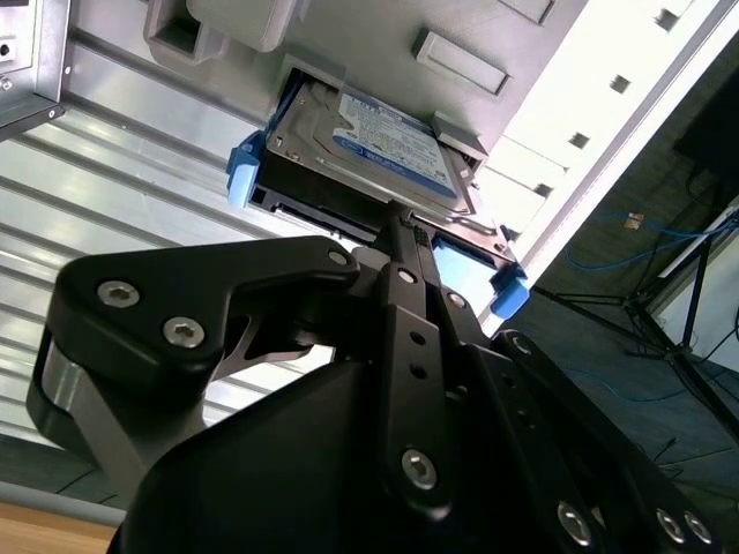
- Next: the point at 379,442 or the point at 372,80, which is closer to the camera? Return JSON.
- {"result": "point at 379,442"}
- Judging by depth only, is the point at 393,27 nearer to the viewer than the point at 612,217? Return JSON.
- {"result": true}
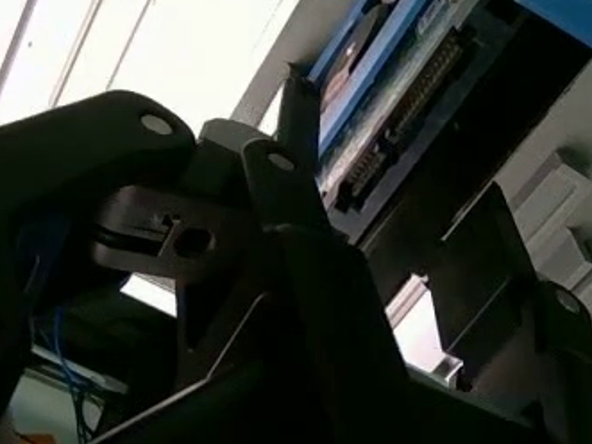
- Judging by depth only, is the point at 369,283 nearer to the viewer than the point at 464,348? Return JSON.
- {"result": true}
